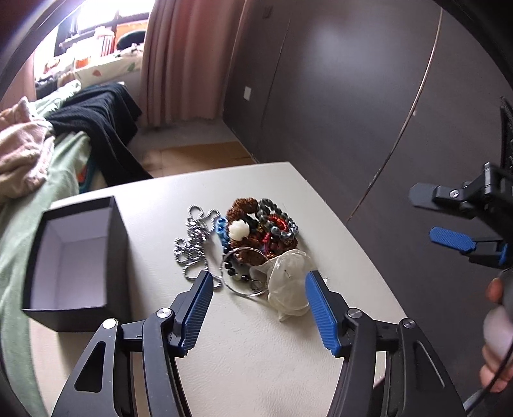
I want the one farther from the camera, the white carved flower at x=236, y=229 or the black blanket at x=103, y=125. That would be the black blanket.
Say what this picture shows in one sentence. A gripper's black fingers reach towards a small pile of beaded jewellery and a translucent pouch on a white table.
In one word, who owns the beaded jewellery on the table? Unknown
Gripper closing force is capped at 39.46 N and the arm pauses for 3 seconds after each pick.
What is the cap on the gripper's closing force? 39.46 N
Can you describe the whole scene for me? A white table holds a pile of beads and jewellery, a translucent pouch and an empty dark box with a pale inside. Behind it are a bed with clothes and blankets on it, a pinkish curtain and a large dark grey panelled surface. Black gripper fingers reach in from the bottom, and part of another black device with a hand near it shows on the right.
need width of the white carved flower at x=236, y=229 It's about 1.7 cm across.
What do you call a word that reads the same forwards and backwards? A palindrome
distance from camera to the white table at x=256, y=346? Its depth is about 14.5 cm.
